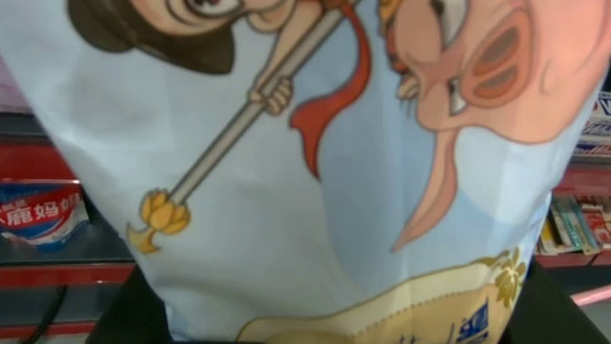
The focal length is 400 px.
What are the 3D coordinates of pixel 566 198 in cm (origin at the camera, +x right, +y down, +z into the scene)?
(65.6, 6.6, 102.6)

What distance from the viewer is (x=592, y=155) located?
0.518 metres

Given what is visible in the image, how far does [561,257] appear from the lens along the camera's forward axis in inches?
38.01

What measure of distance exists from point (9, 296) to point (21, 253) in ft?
1.340

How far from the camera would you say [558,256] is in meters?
0.955

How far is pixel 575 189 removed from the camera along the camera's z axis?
1.731ft

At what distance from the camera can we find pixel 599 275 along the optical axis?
3.613ft

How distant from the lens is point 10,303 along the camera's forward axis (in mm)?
944

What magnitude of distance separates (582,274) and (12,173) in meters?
1.274

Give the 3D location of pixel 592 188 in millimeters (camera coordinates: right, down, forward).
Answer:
(374, 21, 533)

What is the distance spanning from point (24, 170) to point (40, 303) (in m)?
0.805

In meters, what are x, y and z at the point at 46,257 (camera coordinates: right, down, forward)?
(-0.453, 0.149, 0.673)

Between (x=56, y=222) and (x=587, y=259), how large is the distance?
117.7 cm

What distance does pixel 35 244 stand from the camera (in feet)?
2.149

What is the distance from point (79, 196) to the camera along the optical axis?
0.640 m

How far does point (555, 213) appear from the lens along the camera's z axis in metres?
0.982
